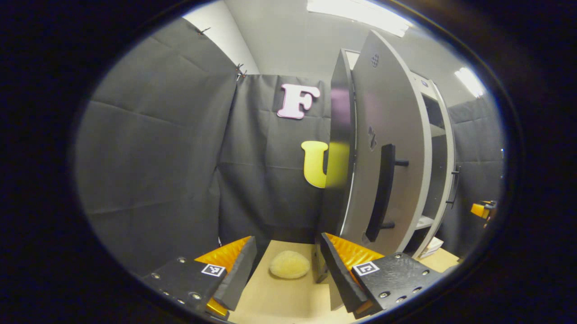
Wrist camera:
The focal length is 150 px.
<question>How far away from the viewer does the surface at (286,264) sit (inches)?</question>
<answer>~18.8 inches</answer>
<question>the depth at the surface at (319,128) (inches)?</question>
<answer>~35.0 inches</answer>
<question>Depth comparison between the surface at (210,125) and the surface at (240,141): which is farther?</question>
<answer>the surface at (240,141)</answer>
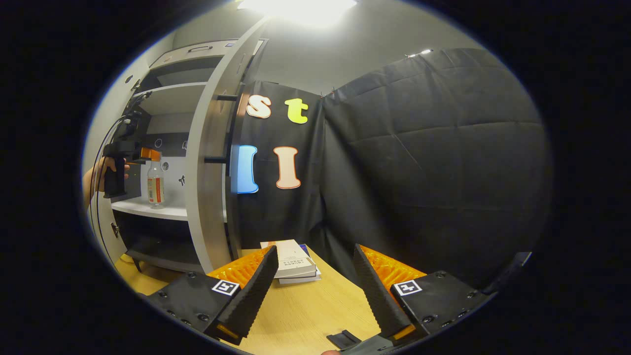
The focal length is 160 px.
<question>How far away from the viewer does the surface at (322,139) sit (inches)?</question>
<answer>~47.0 inches</answer>
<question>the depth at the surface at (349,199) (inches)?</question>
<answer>~37.7 inches</answer>
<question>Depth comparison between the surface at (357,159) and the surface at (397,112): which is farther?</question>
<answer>the surface at (357,159)</answer>
